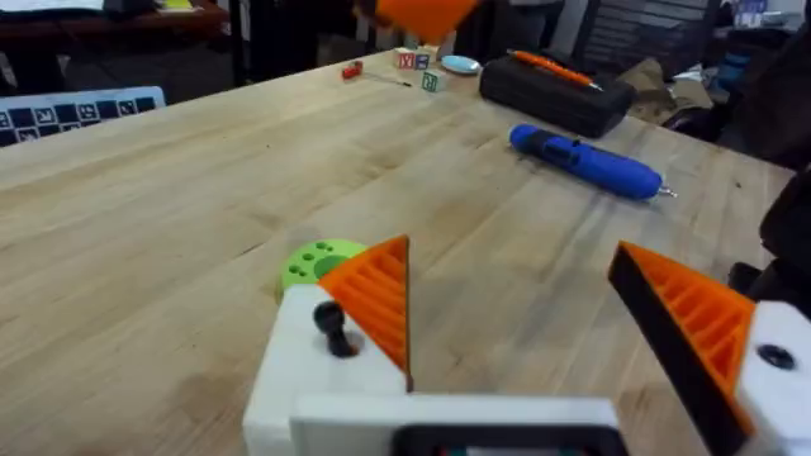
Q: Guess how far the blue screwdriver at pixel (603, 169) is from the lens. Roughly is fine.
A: ~60 cm
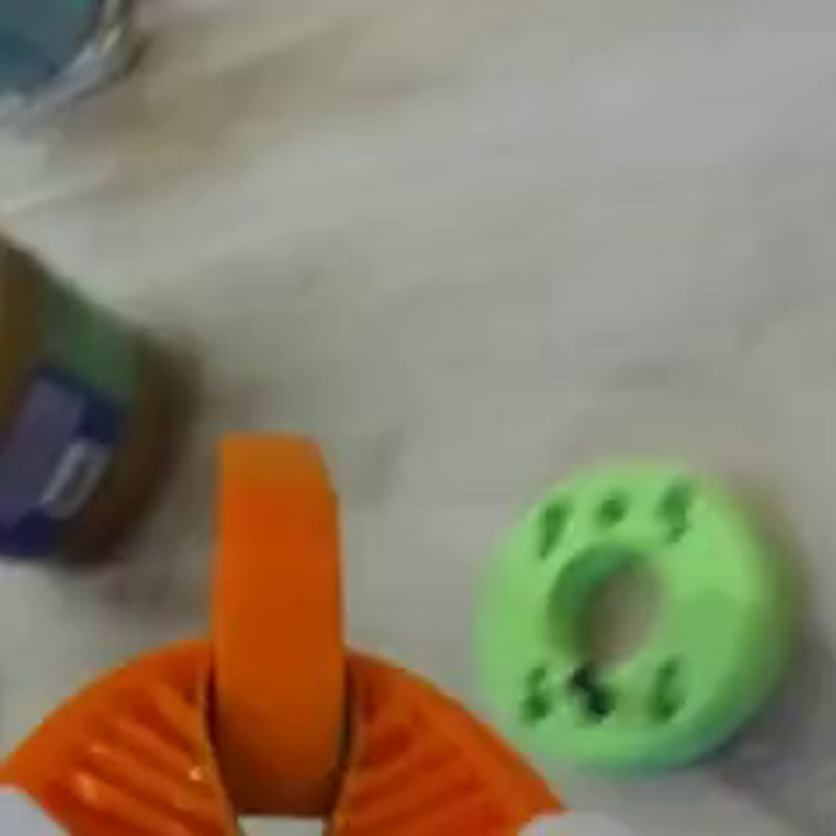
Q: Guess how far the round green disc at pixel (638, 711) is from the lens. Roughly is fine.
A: ~33 cm
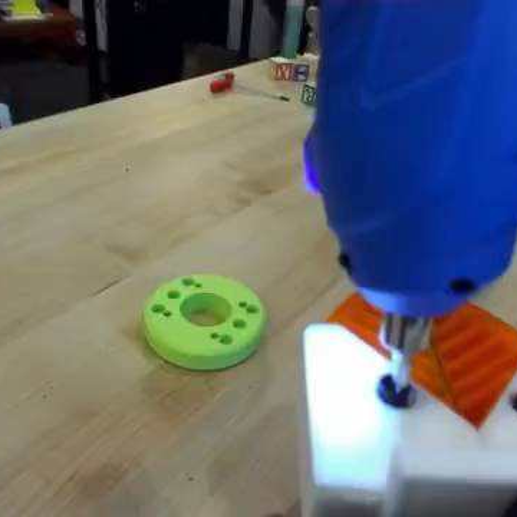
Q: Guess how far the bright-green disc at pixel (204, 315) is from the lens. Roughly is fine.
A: ~40 cm
